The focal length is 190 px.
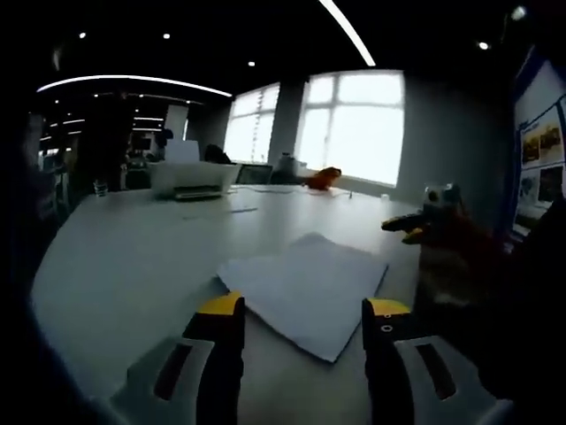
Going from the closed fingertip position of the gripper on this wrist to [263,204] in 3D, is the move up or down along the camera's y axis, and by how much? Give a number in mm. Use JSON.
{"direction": "up", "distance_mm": 86}

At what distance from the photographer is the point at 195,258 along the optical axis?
28.6cm

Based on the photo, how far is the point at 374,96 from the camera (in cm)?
214.1

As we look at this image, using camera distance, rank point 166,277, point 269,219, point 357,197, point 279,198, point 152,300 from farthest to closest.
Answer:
point 357,197 → point 279,198 → point 269,219 → point 166,277 → point 152,300

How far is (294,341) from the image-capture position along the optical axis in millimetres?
162

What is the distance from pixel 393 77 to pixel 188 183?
2.834m

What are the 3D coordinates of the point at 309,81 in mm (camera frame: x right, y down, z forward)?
(190, -2325, 2744)

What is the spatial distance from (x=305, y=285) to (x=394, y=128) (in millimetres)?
2519

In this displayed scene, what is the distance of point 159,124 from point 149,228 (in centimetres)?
644.7

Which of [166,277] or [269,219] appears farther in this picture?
[269,219]

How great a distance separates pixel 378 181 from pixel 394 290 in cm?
231.6

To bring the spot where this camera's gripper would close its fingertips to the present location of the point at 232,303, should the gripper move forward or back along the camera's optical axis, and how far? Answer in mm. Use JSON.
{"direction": "back", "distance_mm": 30}

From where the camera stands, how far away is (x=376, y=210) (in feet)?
3.492

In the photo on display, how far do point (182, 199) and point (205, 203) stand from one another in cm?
12.1

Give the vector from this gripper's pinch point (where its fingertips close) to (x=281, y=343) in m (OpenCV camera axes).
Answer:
(-0.016, 0.085, 0.034)

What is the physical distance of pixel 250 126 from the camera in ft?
12.063

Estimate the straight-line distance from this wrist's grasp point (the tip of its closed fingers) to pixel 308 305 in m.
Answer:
0.126

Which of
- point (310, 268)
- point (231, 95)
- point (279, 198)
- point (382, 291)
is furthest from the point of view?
point (231, 95)

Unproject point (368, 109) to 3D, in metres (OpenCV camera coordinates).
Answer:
(0.987, -1.471, 2.251)

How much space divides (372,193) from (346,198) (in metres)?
1.184

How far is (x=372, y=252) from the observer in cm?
42.9

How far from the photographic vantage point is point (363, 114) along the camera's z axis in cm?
231.5

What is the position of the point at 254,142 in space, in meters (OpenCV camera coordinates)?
(-0.942, -1.467, 3.638)

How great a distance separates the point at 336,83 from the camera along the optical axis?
2.455 meters

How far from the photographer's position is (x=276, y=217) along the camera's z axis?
62.5cm

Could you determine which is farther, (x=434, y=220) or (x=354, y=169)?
(x=354, y=169)

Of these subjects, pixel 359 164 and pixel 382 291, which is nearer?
pixel 382 291
